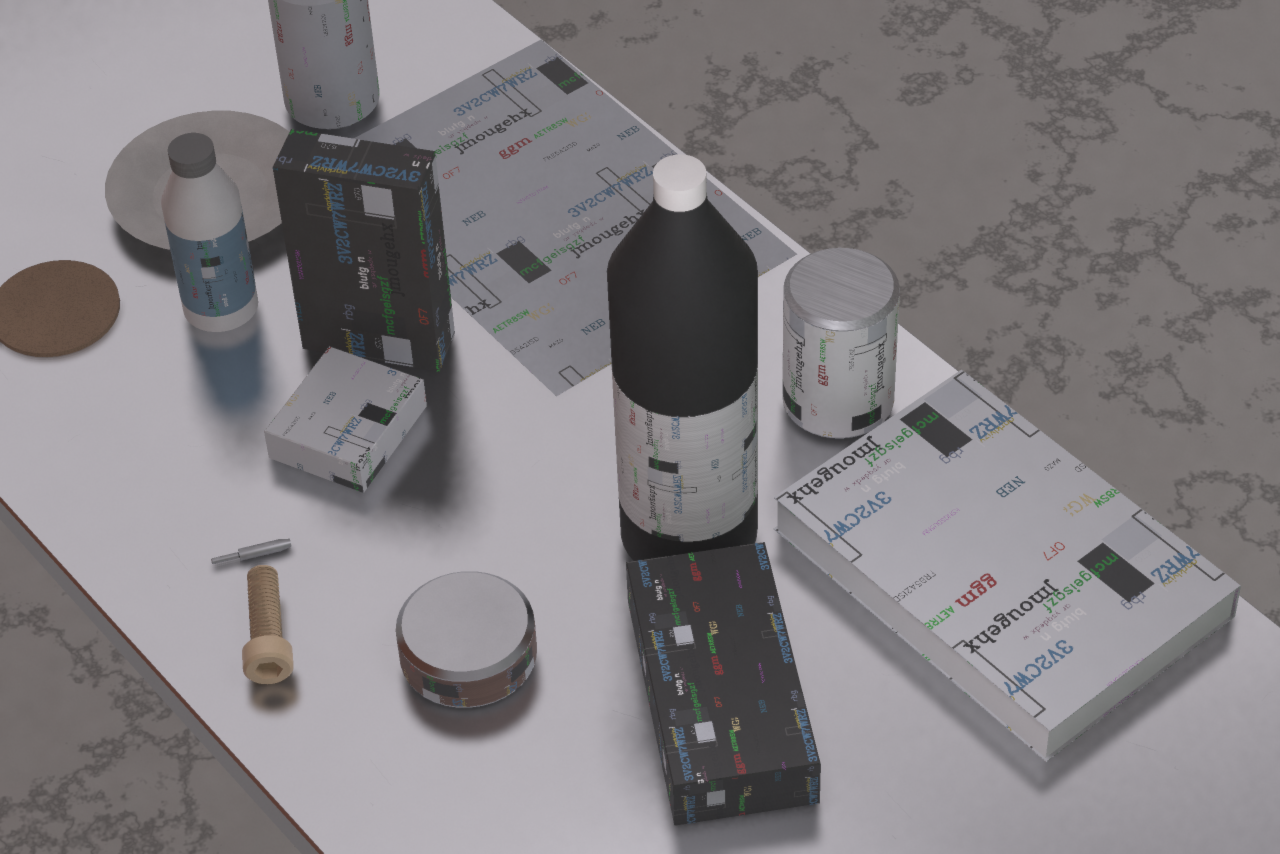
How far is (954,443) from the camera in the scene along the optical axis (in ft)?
6.224

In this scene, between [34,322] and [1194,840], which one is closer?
[1194,840]

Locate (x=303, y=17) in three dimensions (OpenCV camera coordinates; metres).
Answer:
(-0.235, -0.287, 2.075)

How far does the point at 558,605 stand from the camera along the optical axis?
185.9 cm

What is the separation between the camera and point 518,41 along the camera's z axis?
2.220 m

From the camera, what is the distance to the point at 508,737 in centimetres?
179.2

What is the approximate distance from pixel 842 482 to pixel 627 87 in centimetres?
177.0

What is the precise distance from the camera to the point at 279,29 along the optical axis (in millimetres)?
2099

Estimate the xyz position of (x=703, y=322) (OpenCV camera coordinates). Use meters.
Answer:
(0.036, -0.060, 1.696)

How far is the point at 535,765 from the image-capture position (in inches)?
69.97

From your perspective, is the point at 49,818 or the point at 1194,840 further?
the point at 49,818

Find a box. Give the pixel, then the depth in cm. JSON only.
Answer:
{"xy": [366, 248], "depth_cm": 192.2}

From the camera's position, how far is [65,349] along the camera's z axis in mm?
2014

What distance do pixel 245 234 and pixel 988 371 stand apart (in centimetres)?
142.1

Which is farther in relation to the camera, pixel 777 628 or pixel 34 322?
pixel 34 322

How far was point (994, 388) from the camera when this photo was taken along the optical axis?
3.238 metres

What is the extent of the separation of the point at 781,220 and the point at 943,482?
157.2 centimetres

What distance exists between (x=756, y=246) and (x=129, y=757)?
114.7cm
